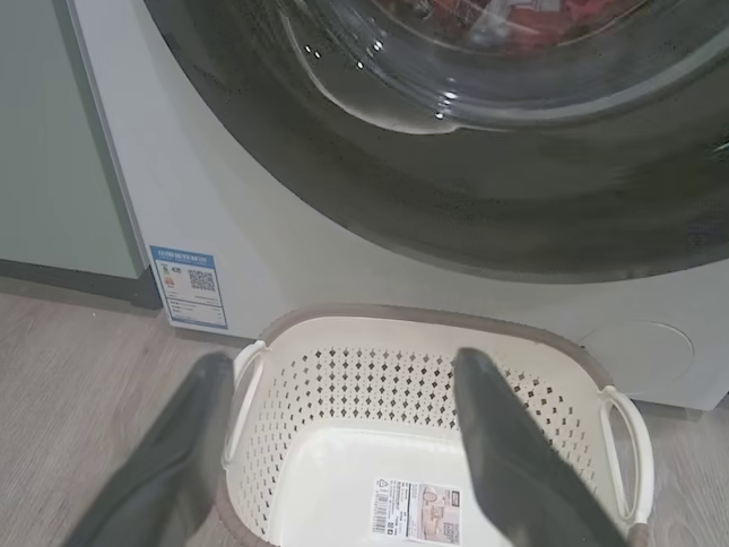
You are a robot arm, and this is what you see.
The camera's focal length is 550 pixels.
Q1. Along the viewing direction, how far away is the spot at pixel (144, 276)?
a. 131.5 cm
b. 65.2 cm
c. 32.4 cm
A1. b.

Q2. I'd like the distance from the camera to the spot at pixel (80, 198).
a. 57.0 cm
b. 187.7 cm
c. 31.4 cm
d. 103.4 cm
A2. a.

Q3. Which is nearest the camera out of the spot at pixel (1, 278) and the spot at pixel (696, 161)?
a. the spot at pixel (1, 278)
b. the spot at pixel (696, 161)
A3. b.

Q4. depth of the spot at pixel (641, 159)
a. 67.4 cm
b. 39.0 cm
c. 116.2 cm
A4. b.

